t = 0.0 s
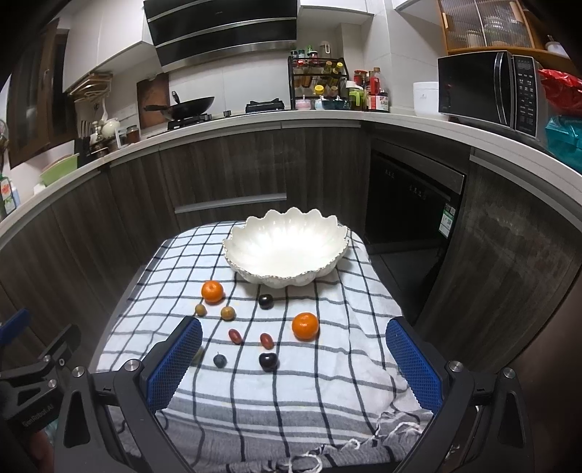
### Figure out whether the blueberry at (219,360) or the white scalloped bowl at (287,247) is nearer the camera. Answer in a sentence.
Comparing the white scalloped bowl at (287,247) with the blueberry at (219,360), the nearer to the camera is the blueberry.

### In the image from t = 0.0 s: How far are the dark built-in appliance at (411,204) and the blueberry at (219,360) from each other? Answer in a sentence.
The straight-line distance between the dark built-in appliance at (411,204) and the blueberry at (219,360) is 69.5 cm.

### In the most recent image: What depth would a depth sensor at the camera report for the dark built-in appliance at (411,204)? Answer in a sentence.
The dark built-in appliance at (411,204) has a depth from the camera of 65.7 cm.

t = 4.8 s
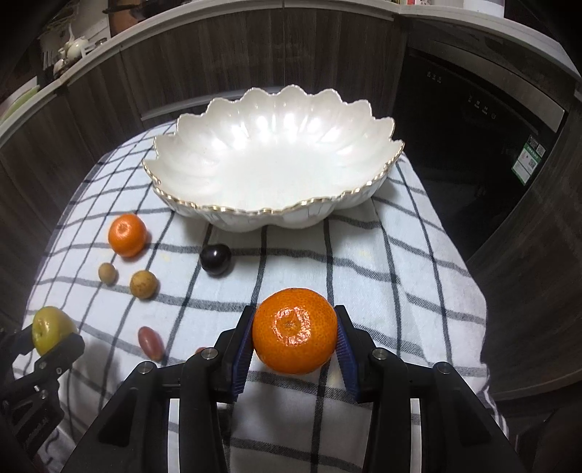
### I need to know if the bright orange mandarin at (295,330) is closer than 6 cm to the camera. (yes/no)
no

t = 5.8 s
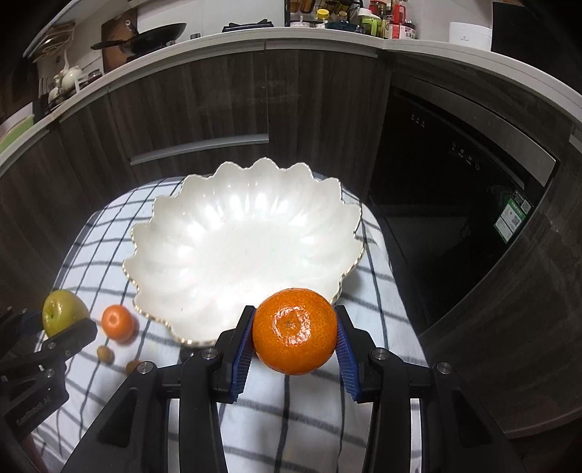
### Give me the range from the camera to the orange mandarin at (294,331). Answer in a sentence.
The distance between the lens and the orange mandarin at (294,331) is 9.1 cm.

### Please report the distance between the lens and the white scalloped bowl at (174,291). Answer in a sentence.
From where the picture was taken, the white scalloped bowl at (174,291) is about 24.0 cm away.

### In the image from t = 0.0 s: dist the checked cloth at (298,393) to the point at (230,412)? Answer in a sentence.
The distance separating the checked cloth at (298,393) and the point at (230,412) is roughly 10.2 cm.

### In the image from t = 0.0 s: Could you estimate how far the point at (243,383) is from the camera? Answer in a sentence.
Measured from the camera, the point at (243,383) is 28.4 cm away.

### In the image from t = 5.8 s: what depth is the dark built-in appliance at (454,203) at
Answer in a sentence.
The scene depth at the dark built-in appliance at (454,203) is 38.7 cm.

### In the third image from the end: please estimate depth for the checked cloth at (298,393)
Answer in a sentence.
The distance between the lens and the checked cloth at (298,393) is 26.8 cm.

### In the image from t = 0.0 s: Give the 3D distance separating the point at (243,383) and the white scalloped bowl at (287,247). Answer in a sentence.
A string stretched from the point at (243,383) to the white scalloped bowl at (287,247) would measure 35.7 cm.

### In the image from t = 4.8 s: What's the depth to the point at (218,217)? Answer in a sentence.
From the lens, the point at (218,217) is about 14.6 cm away.

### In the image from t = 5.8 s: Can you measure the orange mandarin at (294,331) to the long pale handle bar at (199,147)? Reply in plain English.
Straight-line distance, the orange mandarin at (294,331) to the long pale handle bar at (199,147): 81.6 cm.

